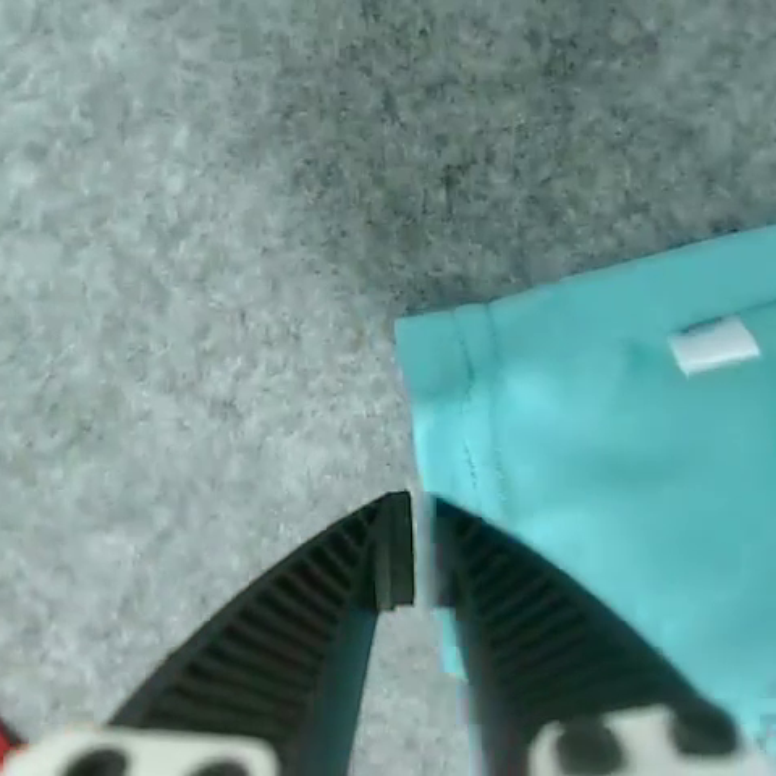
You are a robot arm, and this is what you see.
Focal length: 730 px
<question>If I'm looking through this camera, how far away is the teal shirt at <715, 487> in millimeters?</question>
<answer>about 147 mm</answer>
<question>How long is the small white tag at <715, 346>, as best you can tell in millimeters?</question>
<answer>about 15 mm</answer>
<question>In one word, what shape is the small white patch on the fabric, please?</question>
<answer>Rectangular</answer>
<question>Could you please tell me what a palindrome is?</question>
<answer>A palindrome is a word or phrase that reads the same forwards and backwards, such as "level".</answer>
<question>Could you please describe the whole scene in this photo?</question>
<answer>A piece of teal fabric with stitched edges and a small white tag lies on a speckled grey surface. Two dark, ridged gripper fingers reach in from the bottom of the view, close to the fabric's edge. A bit of something red shows in the bottom left corner.</answer>
